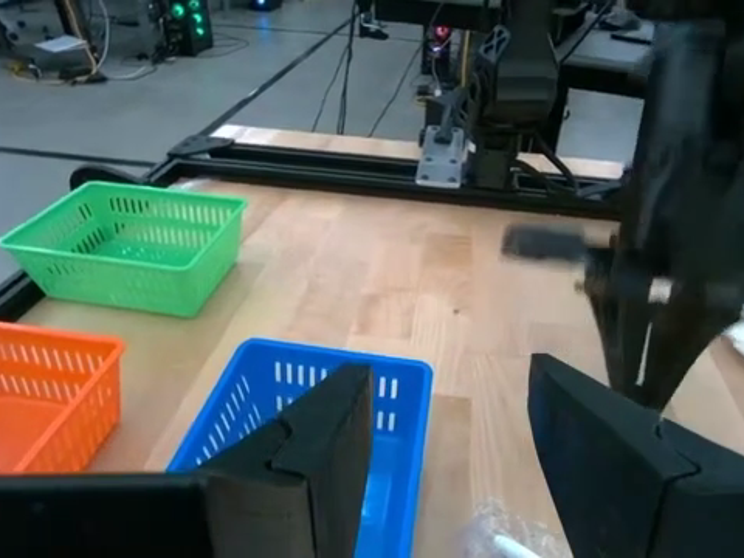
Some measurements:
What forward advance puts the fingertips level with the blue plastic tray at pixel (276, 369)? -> 0.165 metres forward.
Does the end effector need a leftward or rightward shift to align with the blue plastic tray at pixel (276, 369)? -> Easy: left.
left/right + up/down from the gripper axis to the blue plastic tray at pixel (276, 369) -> Move the gripper 0.085 metres left and 0.093 metres down.
